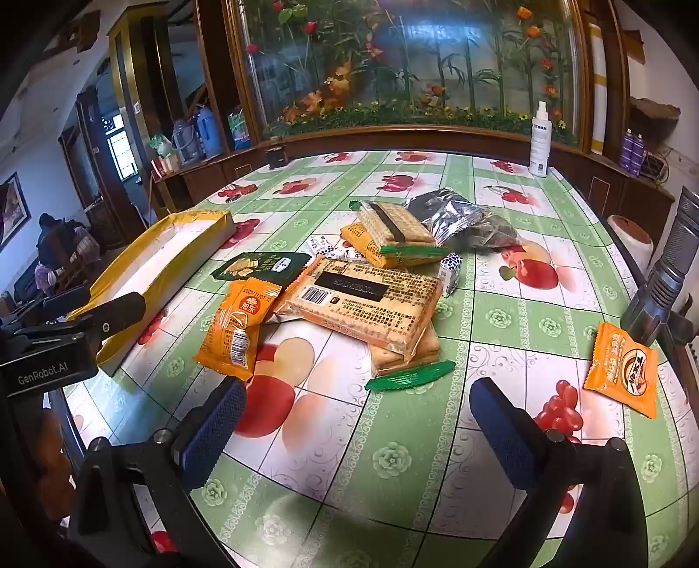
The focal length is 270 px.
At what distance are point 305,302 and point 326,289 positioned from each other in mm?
18

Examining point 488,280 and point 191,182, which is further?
point 191,182

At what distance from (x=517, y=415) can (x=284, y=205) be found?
0.448m

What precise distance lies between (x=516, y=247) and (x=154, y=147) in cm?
234.7

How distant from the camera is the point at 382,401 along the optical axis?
166 millimetres

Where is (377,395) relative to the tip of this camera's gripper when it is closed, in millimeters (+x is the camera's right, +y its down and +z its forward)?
(12, 26, 41)

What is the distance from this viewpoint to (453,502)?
0.364 feet

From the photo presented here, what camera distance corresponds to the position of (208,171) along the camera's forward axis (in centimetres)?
136.4

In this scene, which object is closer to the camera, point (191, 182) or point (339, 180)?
point (339, 180)

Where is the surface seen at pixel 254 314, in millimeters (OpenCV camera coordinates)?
(-80, 10, 199)

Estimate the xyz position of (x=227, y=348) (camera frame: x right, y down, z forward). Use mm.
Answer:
(-101, 37, 192)

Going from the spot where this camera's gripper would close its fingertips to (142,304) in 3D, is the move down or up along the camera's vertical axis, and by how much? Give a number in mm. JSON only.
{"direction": "up", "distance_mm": 34}

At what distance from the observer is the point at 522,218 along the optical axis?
12.37 inches

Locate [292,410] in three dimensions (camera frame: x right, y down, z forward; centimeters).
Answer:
(-4.3, 7.4, 16.8)

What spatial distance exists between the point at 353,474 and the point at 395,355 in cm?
7.9

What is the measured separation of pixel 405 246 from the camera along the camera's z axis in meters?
0.206

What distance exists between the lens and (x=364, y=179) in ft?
1.556

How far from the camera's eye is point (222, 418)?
0.271 feet

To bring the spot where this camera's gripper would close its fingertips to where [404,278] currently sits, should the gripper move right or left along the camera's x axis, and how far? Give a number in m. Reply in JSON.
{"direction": "right", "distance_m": 0.032}

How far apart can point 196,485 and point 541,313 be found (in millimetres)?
255

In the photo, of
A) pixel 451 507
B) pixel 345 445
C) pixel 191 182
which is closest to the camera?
pixel 451 507

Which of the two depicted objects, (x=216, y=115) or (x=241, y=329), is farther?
(x=216, y=115)

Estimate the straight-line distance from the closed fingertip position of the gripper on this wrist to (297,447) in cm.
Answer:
7.0

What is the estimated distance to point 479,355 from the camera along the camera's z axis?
0.584ft

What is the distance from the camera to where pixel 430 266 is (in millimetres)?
257

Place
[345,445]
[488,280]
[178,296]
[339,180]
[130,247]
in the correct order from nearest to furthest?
[345,445] → [488,280] → [178,296] → [130,247] → [339,180]

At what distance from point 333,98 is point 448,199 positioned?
127.9 cm
